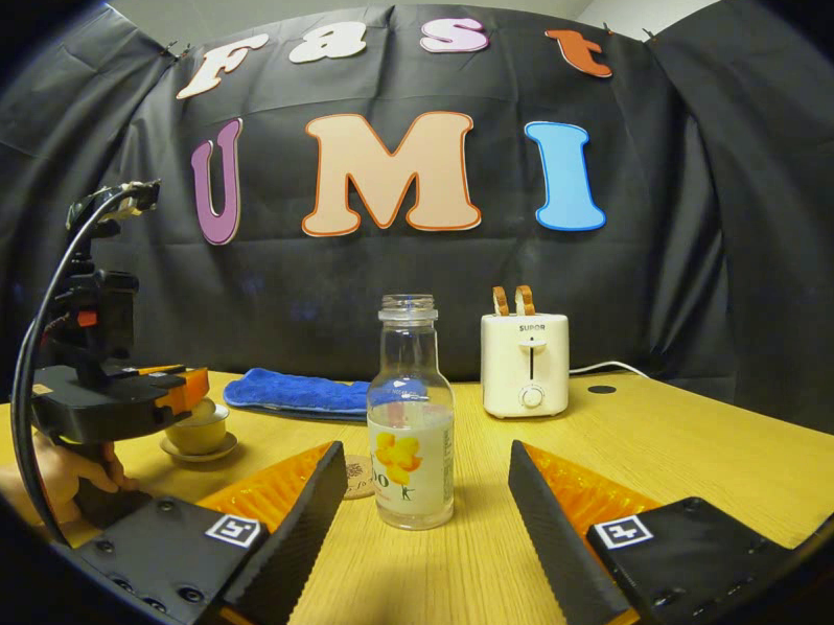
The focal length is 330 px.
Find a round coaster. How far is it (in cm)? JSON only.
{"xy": [355, 461], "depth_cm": 32.3}
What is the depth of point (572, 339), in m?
0.652
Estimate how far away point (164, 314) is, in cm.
62.5
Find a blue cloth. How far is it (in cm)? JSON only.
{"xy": [295, 396], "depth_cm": 45.1}
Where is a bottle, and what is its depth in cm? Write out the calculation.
Location: (412, 409)
Endpoints: (367, 412), (453, 412)
Size in the image = 453 - 367 = 86 px
True size ~ 5.5 cm
Depth = focal length * true size / size in the image = 330 * 5.5 / 86 = 21.1 cm
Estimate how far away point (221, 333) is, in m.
0.684
